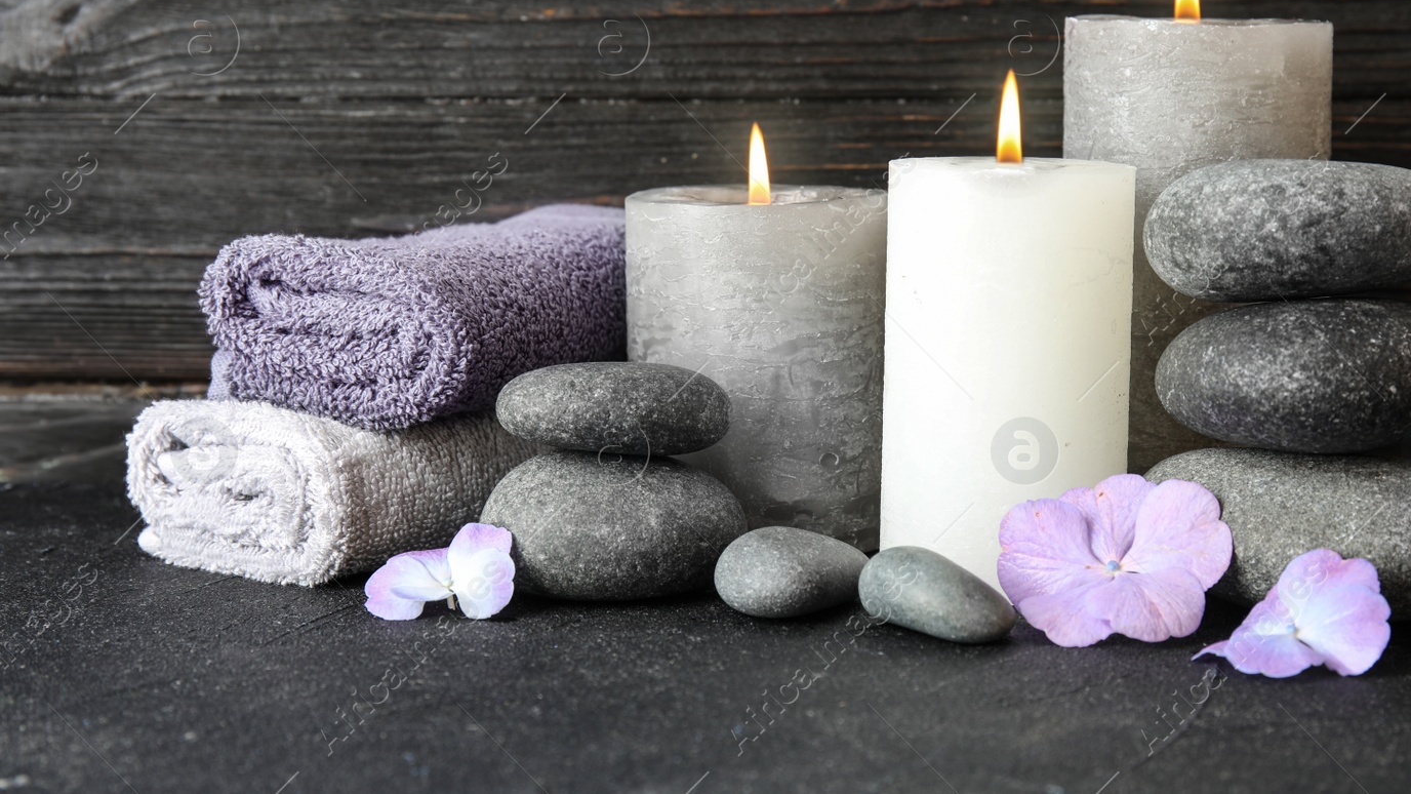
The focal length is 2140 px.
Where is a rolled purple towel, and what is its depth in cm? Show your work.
Location: (414, 314)
Edge pixels: (213, 340), (623, 284)
Size in pixels = sqrt((623 - 213)^2 + (340 - 284)^2) = 414 px
Actual size ≈ 12.3 cm
Distance = focal length * actual size / size in pixels = 2140 * 12.3 / 414 = 63.6 cm
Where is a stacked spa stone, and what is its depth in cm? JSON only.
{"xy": [1326, 380], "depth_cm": 56.7}
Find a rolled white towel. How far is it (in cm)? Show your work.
Location: (306, 486)
Edge pixels: (128, 489), (535, 449)
Size in pixels = sqrt((535 - 128)^2 + (489 - 449)^2) = 409 px
Actual size ≈ 11.9 cm
Distance = focal length * actual size / size in pixels = 2140 * 11.9 / 409 = 62.3 cm
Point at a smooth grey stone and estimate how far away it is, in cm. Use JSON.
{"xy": [1362, 520], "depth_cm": 57.1}
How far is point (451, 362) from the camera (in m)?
0.62
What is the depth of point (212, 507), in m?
0.63
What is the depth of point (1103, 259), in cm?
59.7
